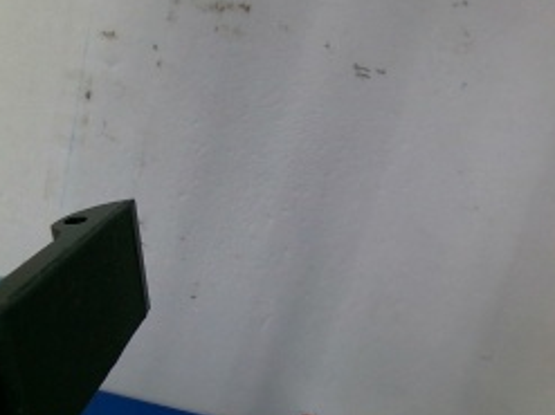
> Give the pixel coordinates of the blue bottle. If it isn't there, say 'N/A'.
N/A
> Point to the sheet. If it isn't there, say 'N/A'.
(362, 162)
